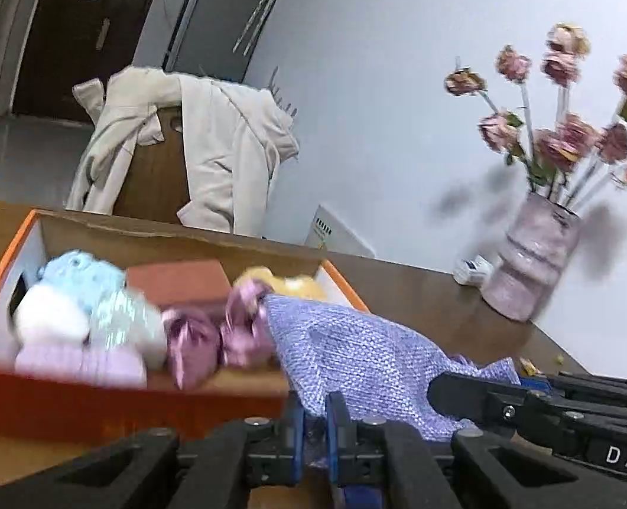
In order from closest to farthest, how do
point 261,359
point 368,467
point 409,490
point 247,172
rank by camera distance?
1. point 409,490
2. point 368,467
3. point 261,359
4. point 247,172

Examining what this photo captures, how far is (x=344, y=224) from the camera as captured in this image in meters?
1.545

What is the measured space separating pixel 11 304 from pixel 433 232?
3.445ft

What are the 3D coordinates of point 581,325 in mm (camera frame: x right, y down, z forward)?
(527, 130, 745)

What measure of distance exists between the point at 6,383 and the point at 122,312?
118 millimetres

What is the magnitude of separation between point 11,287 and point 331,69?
1786 millimetres

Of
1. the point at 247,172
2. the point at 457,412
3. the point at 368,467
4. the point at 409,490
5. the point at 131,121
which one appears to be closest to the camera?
the point at 409,490

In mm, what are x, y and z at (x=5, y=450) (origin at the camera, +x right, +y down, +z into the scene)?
(-201, 121, 213)

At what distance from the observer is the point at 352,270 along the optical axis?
724mm

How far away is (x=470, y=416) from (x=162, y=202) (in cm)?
104.9

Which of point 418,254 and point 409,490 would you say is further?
point 418,254

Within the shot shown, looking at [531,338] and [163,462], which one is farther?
[531,338]

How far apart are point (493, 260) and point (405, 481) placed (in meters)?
0.989

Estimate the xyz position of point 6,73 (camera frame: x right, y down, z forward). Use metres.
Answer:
(-2.907, -1.806, 3.214)

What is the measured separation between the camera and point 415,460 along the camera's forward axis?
0.082 meters

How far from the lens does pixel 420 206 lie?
4.020ft

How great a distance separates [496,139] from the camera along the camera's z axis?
2.314 feet

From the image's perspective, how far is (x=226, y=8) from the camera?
2.614 metres

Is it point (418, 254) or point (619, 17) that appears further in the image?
point (418, 254)

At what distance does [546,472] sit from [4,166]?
10.929 feet

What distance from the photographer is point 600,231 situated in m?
0.738

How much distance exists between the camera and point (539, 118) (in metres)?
0.894

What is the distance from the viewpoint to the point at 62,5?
11.117 ft
